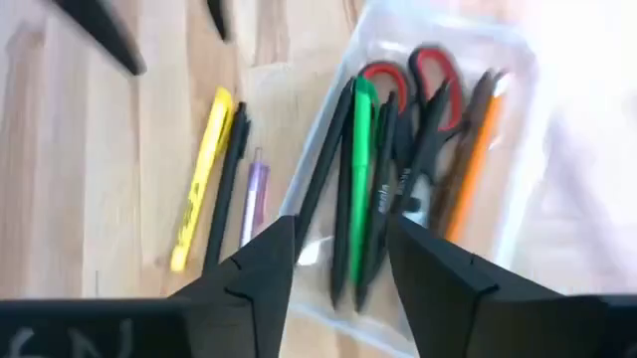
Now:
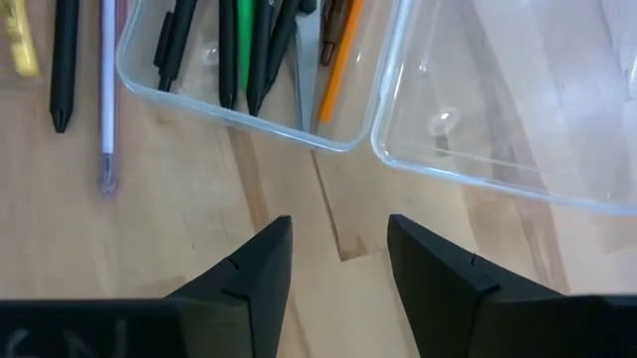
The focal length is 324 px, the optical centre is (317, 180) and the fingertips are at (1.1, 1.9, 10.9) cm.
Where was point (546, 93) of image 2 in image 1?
out of view
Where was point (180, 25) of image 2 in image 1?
[303, 223]
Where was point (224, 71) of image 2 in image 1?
[336, 265]
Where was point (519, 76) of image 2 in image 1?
out of view
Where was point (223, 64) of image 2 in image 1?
[336, 258]
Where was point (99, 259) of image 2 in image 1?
out of view
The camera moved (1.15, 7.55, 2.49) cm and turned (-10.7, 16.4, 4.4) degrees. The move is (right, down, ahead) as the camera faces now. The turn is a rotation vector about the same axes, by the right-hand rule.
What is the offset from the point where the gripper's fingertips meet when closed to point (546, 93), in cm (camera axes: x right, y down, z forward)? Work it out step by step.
In image 1: out of view, so can't triangulate
Depth by eye: about 22.0 cm
Right of the camera: about 15.7 cm
Down from the camera: about -5.9 cm
Offset = (right, down, depth) - fingertips = (15.7, -5.9, 22.0) - (1.1, 1.9, 10.9) = (14.6, -7.8, 11.1) cm
Would closing now pinch that exact spot? no
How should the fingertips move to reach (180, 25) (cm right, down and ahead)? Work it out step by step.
In image 1: (303, 223)
Lens distortion: small
With the camera's turn undone = (303, 223) rotated by (10.7, -16.4, -4.4) degrees = (208, 167)
Disparity in y = 167 - 25 = 142 px
Pixels from centre = 167 - 180 = -13 px
Depth = (focal length * move down - pixels from centre * move ahead) / disparity = (324 * 7.55 - (-13) * 2.49) / 142 = (2446.2 - (-32.37)) / 142 = 2478.57 / 142 = 17.5 cm
Right of the camera = (x - centre x) * depth / focal length = (180 - 317) * 17.5 / 324 = -7.4 cm
Down from the camera = (y - centre y) * depth / focal length = (25 - 180) * 17.5 / 324 = -8.4 cm
Offset = (right, down, depth) - fingertips = (-7.4, -8.4, 17.5) - (1.1, 1.9, 10.9) = (-8.5, -10.3, 6.6) cm
Would closing now pinch that exact spot? no
